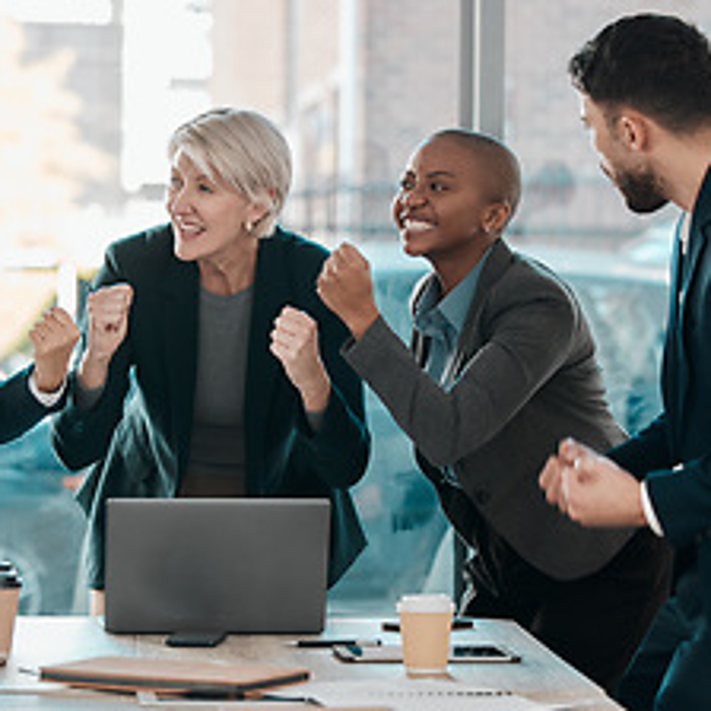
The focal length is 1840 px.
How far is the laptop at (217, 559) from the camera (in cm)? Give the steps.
Edge pixels: (103, 563), (329, 563)
Actual size ~ 34.9 cm
Size in the image = 329 - 103 = 226 px
Depth = focal length * actual size / size in the image = 1840 * 34.9 / 226 = 284.1 cm
